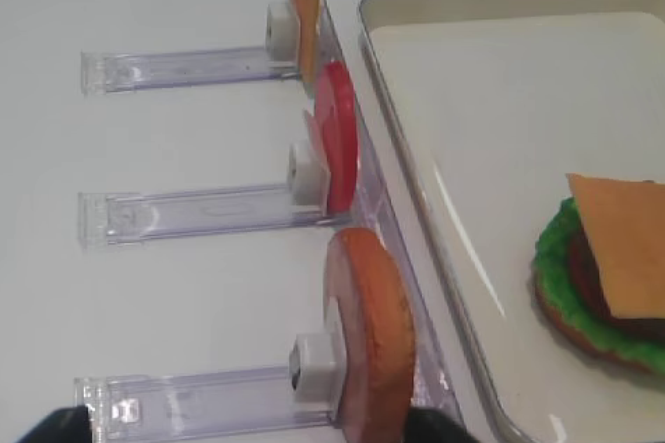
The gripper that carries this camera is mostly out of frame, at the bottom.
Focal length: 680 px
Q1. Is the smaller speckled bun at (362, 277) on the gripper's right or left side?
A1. Right.

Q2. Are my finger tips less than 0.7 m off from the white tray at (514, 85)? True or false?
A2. True.

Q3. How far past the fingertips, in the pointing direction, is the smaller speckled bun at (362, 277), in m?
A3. 0.14 m.

